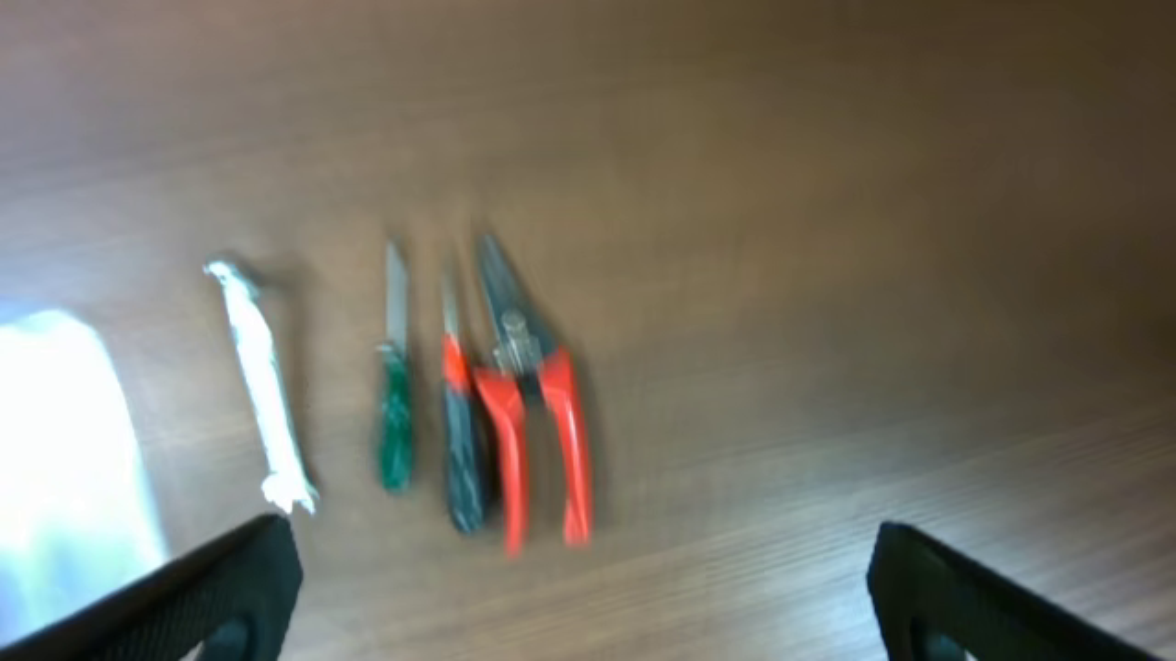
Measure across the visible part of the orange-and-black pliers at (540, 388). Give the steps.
True span ≈ 4.9 cm
Edge pixels: (481, 399), (574, 382)
Apparent span = √((574 - 481)² + (399 - 382)²) = 95 px
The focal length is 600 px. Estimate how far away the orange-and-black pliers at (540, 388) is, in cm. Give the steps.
Depth = focal length · true span / apparent span = 600 · 4.9 / 95 = 30.9 cm
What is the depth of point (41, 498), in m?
0.300
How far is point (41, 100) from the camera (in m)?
0.312
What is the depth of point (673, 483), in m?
0.333
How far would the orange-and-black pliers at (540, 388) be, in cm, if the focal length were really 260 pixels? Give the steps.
Depth = focal length · true span / apparent span = 260 · 4.9 / 95 = 13.4 cm
